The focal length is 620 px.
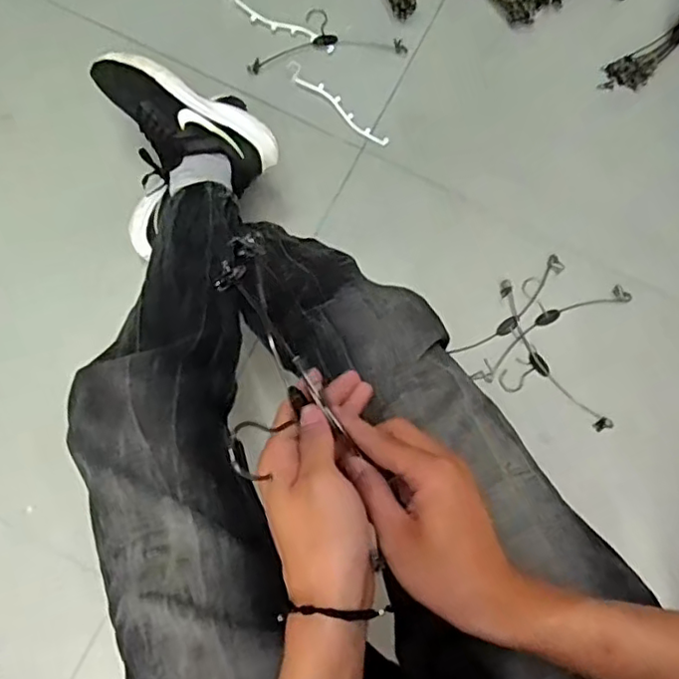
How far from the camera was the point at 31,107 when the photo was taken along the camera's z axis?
1.01 metres

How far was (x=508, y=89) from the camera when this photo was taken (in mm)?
1070

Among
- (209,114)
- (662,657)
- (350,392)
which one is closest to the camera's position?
(662,657)

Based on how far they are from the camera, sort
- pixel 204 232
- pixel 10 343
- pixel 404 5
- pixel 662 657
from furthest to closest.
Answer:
pixel 404 5 → pixel 10 343 → pixel 204 232 → pixel 662 657

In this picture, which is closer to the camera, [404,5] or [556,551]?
[556,551]

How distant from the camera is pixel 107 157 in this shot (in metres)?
1.01

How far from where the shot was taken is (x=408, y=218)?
3.247 feet

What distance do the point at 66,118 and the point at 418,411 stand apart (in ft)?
2.74

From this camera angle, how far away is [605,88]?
41.55 inches

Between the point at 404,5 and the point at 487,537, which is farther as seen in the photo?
the point at 404,5

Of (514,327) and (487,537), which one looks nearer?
(487,537)

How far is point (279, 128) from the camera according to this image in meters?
1.03

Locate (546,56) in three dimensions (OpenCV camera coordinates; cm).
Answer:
(35.7, -49.0, 106.7)

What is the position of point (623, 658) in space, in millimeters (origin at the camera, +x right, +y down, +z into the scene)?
(157, 176, 341)

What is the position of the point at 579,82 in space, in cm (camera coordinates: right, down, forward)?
(41.5, -44.4, 106.5)

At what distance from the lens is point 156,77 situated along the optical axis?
86.1 centimetres

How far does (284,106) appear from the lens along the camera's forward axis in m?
1.04

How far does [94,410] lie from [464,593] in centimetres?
34.6

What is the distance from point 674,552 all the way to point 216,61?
105.1 cm

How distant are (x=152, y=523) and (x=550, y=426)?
647mm

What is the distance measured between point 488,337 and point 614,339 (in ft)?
0.65

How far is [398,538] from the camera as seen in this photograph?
1.221 feet

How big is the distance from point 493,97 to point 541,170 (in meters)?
0.15
